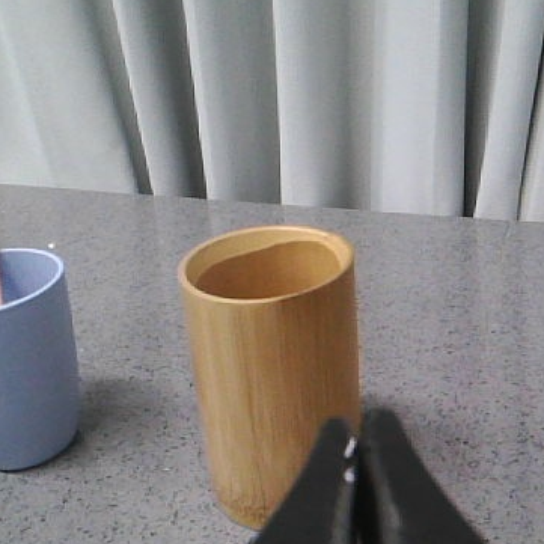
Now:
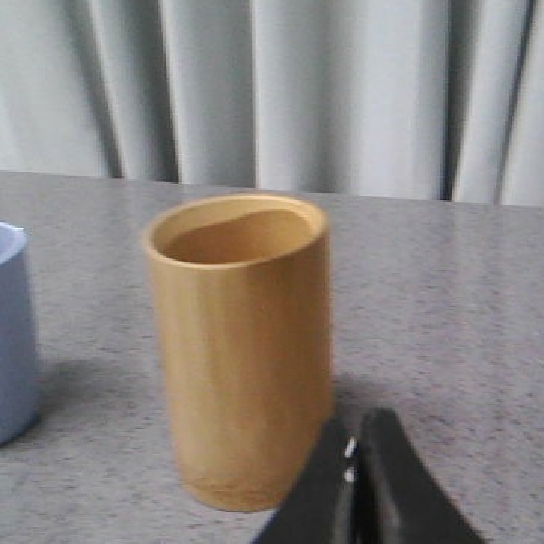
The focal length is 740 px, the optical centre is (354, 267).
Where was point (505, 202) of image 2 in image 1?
[526, 218]
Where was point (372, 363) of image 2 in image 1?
[398, 384]
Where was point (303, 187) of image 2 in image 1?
[326, 202]
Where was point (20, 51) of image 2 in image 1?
[52, 70]
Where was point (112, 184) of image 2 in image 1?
[140, 200]
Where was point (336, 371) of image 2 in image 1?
[363, 392]
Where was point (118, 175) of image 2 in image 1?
[145, 191]
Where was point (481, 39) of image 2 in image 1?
[503, 59]
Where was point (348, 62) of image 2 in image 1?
[372, 80]
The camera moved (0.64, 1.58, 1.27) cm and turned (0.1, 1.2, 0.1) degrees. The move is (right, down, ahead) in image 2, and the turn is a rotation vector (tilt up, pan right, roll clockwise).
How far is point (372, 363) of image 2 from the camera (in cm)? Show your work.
Same point in image 1: (398, 384)
Lens distortion: small
Corrected for the turn = (398, 384) rotated by (-0.1, -1.2, -0.1) degrees = (383, 385)
Disparity in y = 385 − 363 = 22 px
Pixels from centre = 385 − 267 = 118 px
Depth = (focal length × move down − pixels from centre × move ahead) ÷ disparity = (740 × 1.58 − 118 × 1.27) ÷ 22 = (1169.2 − 149.86) ÷ 22 = 1019.34 ÷ 22 = 46.3 cm
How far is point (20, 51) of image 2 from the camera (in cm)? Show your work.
Same point in image 1: (52, 70)
Lens distortion: small
Corrected for the turn = (52, 70) rotated by (-0.1, -1.2, -0.1) degrees = (34, 70)
Disparity in y = 70 − 51 = 19 px
Pixels from centre = 70 − 267 = -197 px
Depth = (focal length × move down − pixels from centre × move ahead) ÷ disparity = (740 × 1.58 − (-197) × 1.27) ÷ 19 = (1169.2 − (-250.19)) ÷ 19 = 1419.39 ÷ 19 = 74.7 cm
